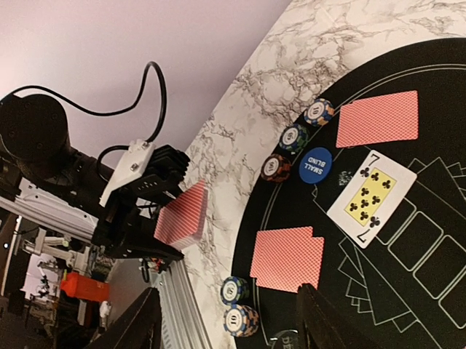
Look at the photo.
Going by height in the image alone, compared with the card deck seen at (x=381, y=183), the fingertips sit lower.
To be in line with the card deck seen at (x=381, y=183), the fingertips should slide 15 cm to the right.
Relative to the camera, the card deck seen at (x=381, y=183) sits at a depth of 22 cm.
